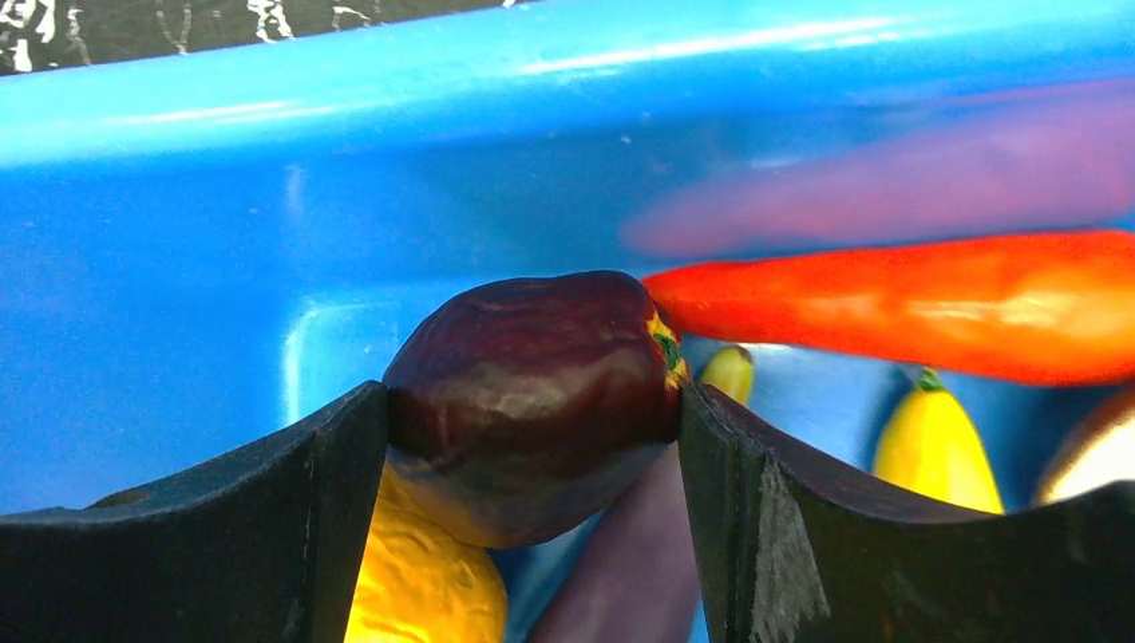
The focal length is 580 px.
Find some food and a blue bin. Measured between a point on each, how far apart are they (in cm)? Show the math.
Food: pixel (533, 378), depth ≈ 12.8 cm
Blue bin: pixel (261, 194), depth ≈ 11.1 cm
Difference across the image ≈ 6.3 cm
Depth difference = 12.8 − 11.1 = 1.7 cm
Distance = √(difference across the image² + depth difference²) = √(6.3² + 1.7²) = 6.5 cm
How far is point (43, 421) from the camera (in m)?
0.15
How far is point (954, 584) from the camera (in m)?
0.05
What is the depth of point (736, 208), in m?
0.12
